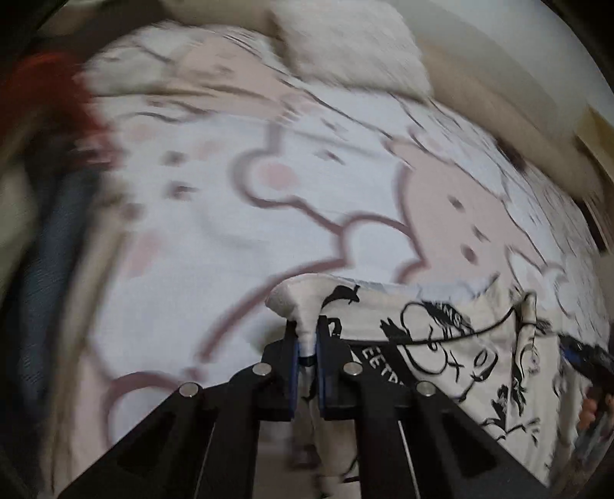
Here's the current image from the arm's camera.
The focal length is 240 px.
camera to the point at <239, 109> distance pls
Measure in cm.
Roughly 28.2 cm.
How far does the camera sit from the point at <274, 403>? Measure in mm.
The point at <274, 403> sits about 68 mm away.
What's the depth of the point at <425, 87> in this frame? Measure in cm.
44.7 cm or so.
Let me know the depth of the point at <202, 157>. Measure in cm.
Depth: 22.5 cm.
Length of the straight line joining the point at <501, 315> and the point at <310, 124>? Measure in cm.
Somewhere around 34.1 cm.
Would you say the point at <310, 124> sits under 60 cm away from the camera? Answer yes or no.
Yes
